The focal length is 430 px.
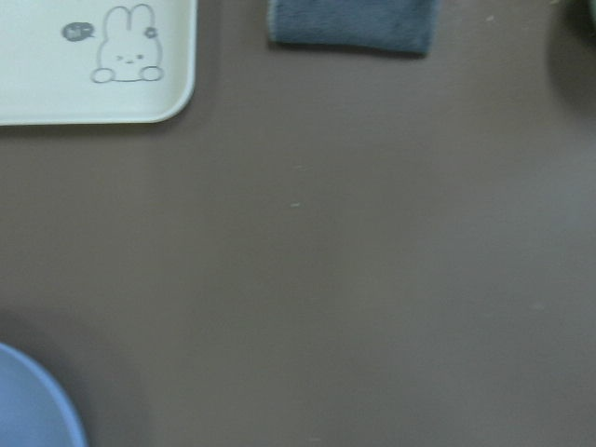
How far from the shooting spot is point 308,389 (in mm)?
322

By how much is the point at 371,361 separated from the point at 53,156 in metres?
0.301

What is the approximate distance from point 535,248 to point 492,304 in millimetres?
50

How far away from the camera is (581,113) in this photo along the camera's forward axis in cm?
30.4

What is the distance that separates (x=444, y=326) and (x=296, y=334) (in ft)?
0.355

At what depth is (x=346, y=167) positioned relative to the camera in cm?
32.3

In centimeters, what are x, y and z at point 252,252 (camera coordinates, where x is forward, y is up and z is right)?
(33.0, -2.4, -3.6)

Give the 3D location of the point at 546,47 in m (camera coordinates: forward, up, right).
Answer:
(0.308, 0.126, 0.177)

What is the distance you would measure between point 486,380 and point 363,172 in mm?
173

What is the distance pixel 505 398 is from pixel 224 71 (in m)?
0.319

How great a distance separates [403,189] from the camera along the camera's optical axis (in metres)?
0.318

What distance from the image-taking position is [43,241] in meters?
0.352

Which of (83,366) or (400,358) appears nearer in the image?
(400,358)

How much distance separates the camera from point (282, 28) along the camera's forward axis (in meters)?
0.318

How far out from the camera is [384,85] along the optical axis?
0.321 metres

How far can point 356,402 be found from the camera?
12.50 inches

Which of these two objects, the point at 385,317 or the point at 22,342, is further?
the point at 22,342

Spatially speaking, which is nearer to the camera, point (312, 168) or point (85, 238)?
point (312, 168)

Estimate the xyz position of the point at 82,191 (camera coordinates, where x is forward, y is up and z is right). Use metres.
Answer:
(0.349, 0.025, -0.176)

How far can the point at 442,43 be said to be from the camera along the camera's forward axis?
1.039 feet

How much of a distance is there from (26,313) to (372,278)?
28.2cm
